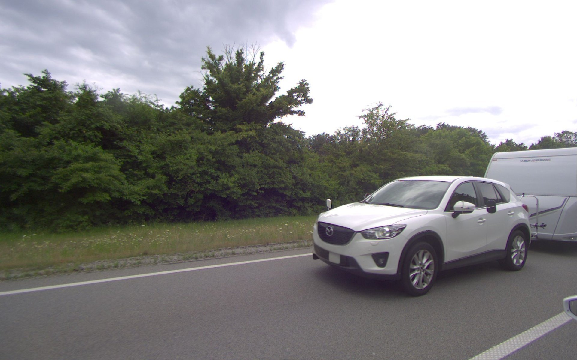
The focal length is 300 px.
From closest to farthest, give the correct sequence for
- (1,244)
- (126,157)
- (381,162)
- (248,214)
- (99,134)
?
(1,244) < (99,134) < (126,157) < (248,214) < (381,162)

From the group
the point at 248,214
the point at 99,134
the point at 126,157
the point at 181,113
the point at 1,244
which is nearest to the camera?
the point at 1,244

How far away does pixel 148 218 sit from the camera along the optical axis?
14.0 metres

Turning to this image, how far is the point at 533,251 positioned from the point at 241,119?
59.2 ft

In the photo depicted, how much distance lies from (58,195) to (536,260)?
50.5 ft

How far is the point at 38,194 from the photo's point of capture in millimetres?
12076

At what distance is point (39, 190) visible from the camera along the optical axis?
12240mm

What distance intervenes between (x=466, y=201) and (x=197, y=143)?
12.6 metres

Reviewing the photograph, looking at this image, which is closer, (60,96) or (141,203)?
(141,203)

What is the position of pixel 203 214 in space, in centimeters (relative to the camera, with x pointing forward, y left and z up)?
(1602, 474, -171)

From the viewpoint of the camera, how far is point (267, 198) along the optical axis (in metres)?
18.4

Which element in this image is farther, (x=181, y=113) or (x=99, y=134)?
(x=181, y=113)

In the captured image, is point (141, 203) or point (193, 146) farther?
point (193, 146)

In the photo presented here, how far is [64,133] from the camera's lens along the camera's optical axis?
13208 mm

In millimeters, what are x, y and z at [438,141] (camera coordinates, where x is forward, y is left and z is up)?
(31754, -15869, 4215)

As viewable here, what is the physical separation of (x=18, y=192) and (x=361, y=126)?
24.0 metres

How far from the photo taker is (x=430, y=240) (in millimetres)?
4594

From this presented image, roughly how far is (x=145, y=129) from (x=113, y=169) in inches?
186

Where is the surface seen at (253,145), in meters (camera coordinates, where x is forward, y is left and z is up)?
(18.05, 2.28, 2.15)

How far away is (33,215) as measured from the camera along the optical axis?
11.6 metres

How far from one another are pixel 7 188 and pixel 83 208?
3.01 metres

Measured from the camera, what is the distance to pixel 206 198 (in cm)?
1552

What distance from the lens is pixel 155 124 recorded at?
17.7m
